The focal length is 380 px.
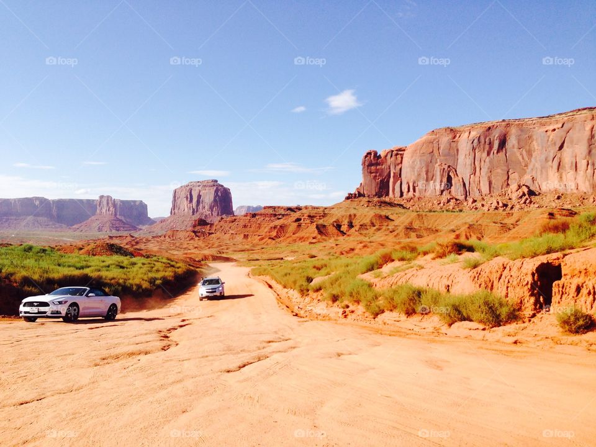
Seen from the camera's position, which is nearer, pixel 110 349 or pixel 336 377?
pixel 336 377

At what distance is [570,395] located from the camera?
5.96 metres

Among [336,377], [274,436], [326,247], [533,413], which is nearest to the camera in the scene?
[274,436]

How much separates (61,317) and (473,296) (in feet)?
45.9

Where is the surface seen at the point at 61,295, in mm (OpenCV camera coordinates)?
(-8637, 2644, 13992)

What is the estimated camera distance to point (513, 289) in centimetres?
1148

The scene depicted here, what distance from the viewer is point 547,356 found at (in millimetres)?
8562

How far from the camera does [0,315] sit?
1605 centimetres

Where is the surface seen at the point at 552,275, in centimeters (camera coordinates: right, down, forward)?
(743, 151, 1118)

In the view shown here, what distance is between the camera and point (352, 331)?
12430mm

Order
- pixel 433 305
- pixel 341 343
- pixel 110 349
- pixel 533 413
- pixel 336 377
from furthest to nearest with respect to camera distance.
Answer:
pixel 433 305 → pixel 341 343 → pixel 110 349 → pixel 336 377 → pixel 533 413

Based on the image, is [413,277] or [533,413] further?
[413,277]

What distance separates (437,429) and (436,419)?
1.05 feet

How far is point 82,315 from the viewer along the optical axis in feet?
47.2

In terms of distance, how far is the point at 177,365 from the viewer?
716 cm

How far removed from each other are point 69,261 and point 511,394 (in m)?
29.7

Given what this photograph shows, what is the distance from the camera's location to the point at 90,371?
21.6 feet

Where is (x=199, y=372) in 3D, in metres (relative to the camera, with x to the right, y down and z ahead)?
(-1.74, 2.62, 6.75)

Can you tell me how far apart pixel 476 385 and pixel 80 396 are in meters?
6.23

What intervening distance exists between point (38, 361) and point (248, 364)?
153 inches

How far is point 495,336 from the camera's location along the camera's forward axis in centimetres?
1073

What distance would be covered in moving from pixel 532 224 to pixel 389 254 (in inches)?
1333

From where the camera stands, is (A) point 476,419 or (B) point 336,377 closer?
(A) point 476,419
